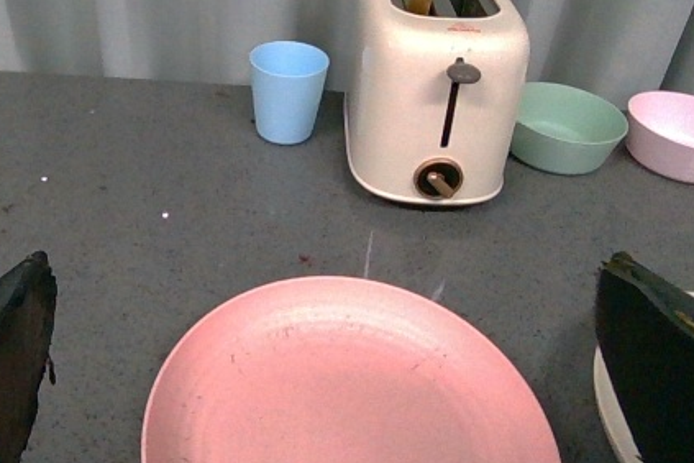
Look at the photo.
### From the fingertips, how far forward (along the gripper axis) is the pink plate at x=350, y=412? I need it in inches.
approximately 7.3 in

### Looking at the gripper, is the pink plate at x=350, y=412 off to its left or its right?
right

### As the gripper's camera sees it, which way, up or down, to aim at the pink plate at x=350, y=412?
down

